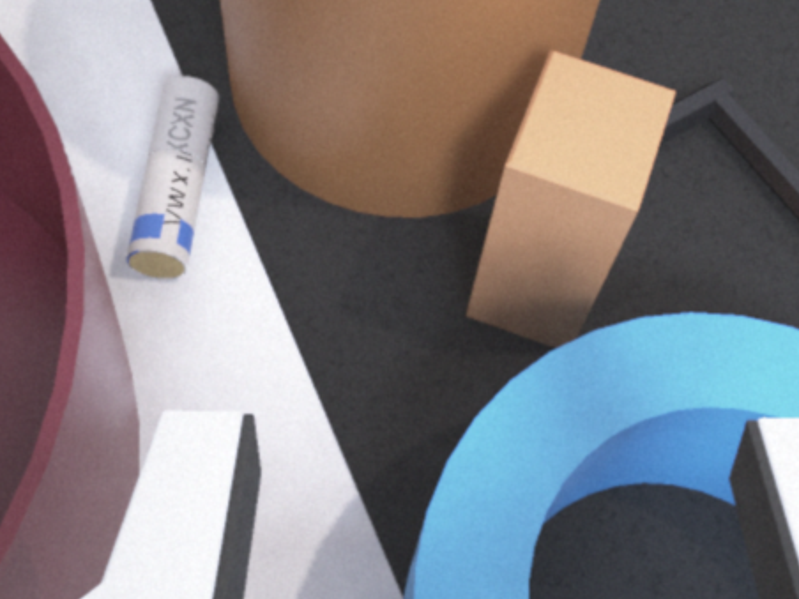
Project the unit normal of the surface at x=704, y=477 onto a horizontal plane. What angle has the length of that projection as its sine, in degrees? 90 degrees
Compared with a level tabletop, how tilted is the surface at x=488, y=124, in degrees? 90 degrees
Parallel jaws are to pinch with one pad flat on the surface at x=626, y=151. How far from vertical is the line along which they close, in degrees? 0 degrees
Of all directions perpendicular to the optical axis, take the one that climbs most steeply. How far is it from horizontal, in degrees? 26 degrees
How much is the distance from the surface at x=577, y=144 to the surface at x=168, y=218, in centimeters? 10.0cm
